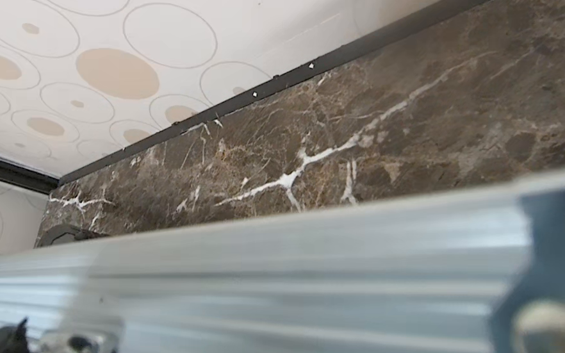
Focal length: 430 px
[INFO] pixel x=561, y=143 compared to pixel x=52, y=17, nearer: Pixel x=561, y=143
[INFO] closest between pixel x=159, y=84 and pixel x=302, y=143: Pixel x=302, y=143
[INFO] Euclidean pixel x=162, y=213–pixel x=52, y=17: 10in
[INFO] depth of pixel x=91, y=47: 18in
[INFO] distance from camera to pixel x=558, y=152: 11in
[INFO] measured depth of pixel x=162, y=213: 21in
